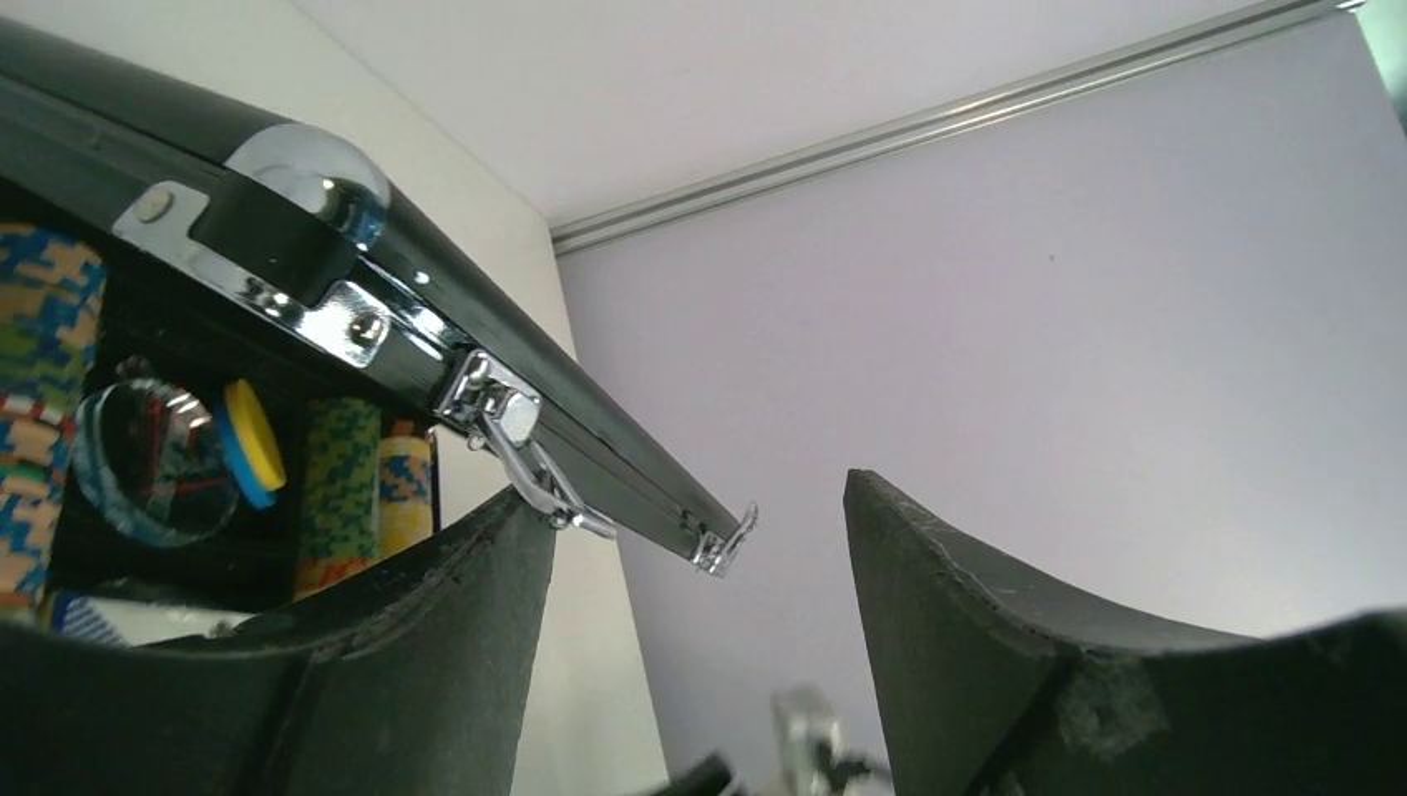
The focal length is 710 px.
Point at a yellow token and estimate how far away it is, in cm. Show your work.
Location: (241, 402)
Endpoints: (234, 384), (276, 490)
Size in pixels = sqrt((276 - 234)^2 + (490 - 384)^2) = 114 px
True size: about 4.7 cm
Depth = focal length * true size / size in pixels = 710 * 4.7 / 114 = 29.3 cm
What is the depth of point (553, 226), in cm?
88.0
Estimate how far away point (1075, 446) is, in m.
0.774
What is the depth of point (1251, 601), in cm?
71.9
